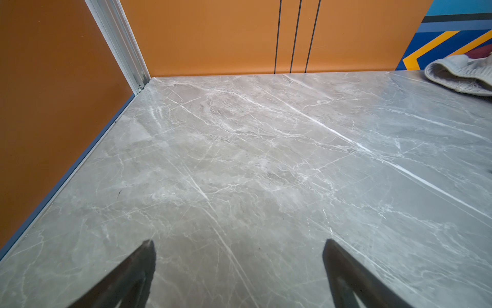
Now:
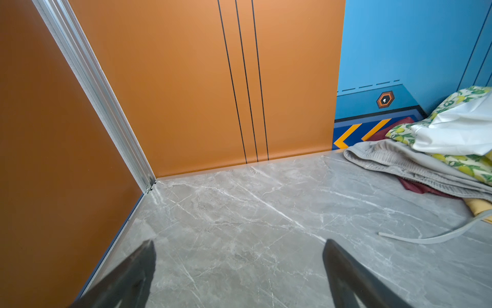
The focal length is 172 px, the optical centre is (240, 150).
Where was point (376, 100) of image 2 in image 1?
out of view
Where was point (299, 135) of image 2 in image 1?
[360, 38]
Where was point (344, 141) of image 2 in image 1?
[419, 58]
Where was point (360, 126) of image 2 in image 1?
[454, 36]
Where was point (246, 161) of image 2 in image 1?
[274, 70]
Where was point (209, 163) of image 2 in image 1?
[224, 65]
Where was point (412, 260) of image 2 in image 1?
out of view
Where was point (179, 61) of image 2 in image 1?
out of view
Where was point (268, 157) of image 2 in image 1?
[306, 69]
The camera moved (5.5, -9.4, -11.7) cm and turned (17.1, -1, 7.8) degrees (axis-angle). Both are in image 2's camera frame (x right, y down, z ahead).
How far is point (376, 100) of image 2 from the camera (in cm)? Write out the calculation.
In image 1: out of view, so can't triangulate
Estimated depth ≈ 48.1 cm
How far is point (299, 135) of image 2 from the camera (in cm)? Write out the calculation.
In image 1: (360, 38)
Lens distortion: small, but non-square pixels can throw off triangulation
Estimated depth ≈ 53.0 cm
